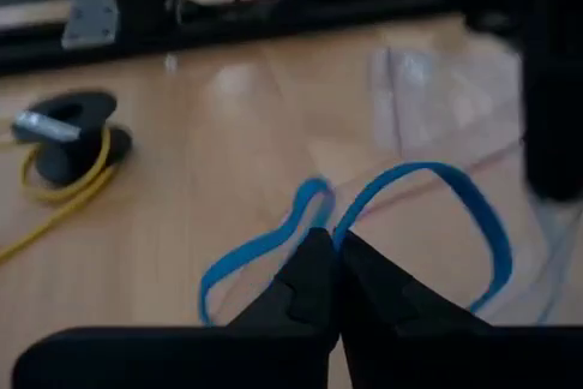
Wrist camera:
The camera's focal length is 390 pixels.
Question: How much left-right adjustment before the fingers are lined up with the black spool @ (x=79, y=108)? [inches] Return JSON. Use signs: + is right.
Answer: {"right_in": -6.5}

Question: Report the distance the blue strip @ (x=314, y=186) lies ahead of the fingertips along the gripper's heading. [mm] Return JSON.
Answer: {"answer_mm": 153}

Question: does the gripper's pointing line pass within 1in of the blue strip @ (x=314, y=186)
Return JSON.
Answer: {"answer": false}

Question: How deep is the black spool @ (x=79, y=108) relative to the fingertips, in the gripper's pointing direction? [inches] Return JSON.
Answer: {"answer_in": 6.9}

